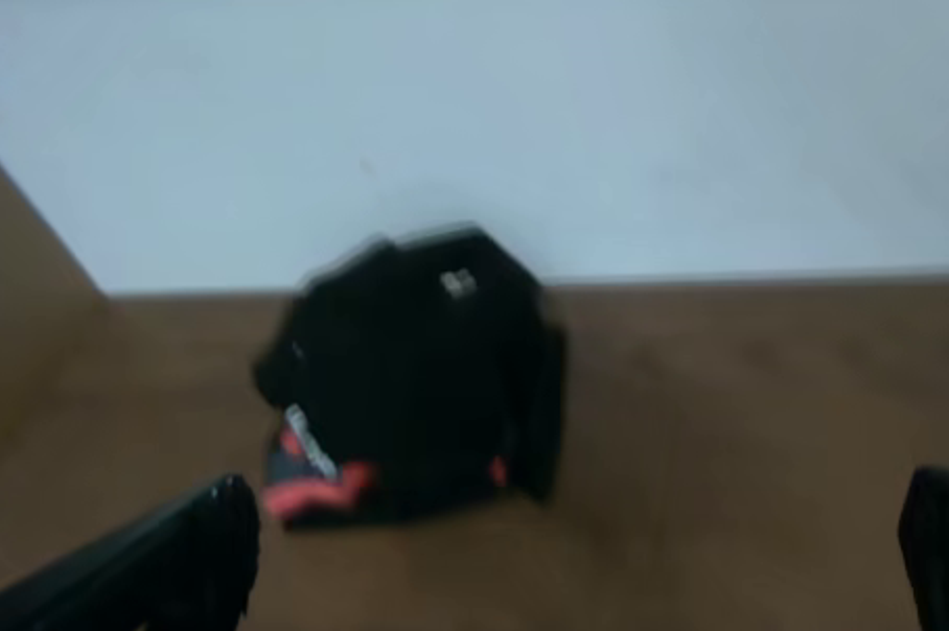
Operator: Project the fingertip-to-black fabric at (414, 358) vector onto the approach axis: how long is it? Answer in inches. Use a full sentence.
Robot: In the gripper's forward direction, the gap from the tips to the black fabric at (414, 358) measures 14.4 inches.
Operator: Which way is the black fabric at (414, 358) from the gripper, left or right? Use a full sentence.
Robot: Measured against the claw, the black fabric at (414, 358) lies left.
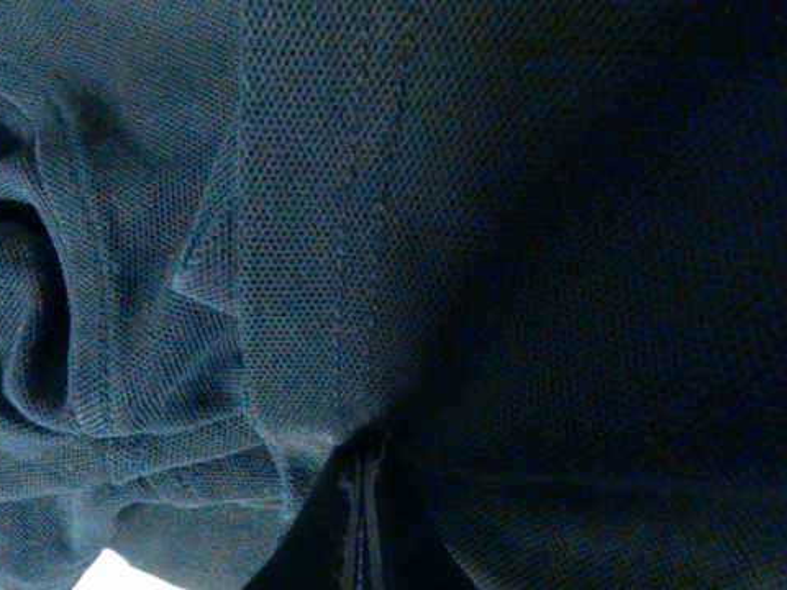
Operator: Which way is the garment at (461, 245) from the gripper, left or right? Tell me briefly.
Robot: Measured against the claw, the garment at (461, 245) lies right.
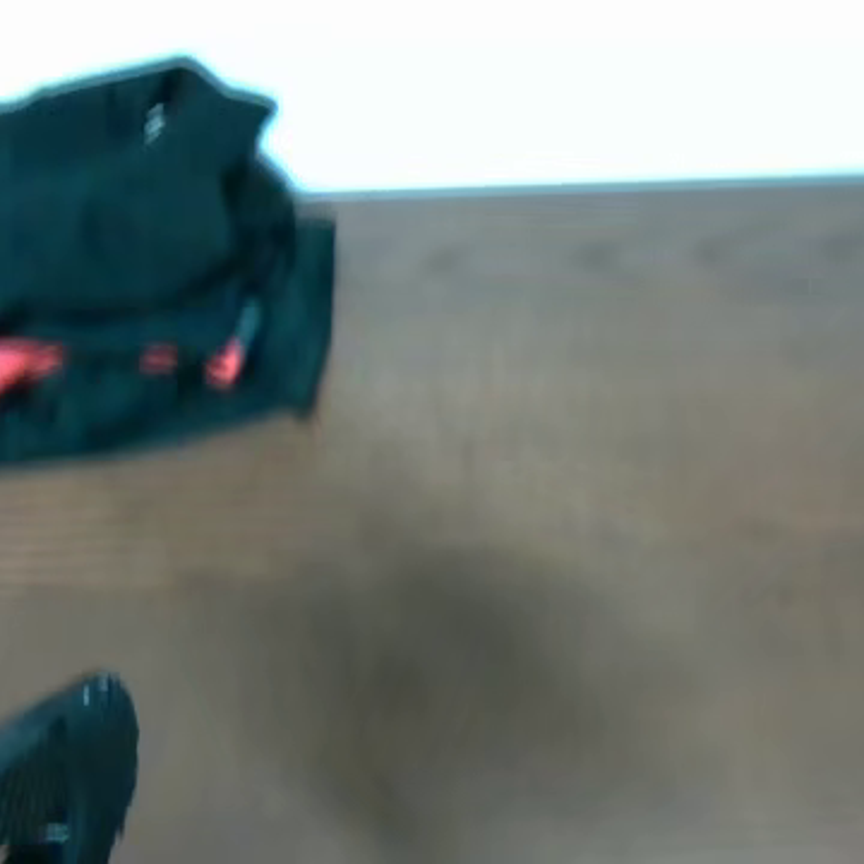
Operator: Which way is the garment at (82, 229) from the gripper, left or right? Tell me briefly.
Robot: Measured against the claw, the garment at (82, 229) lies left.
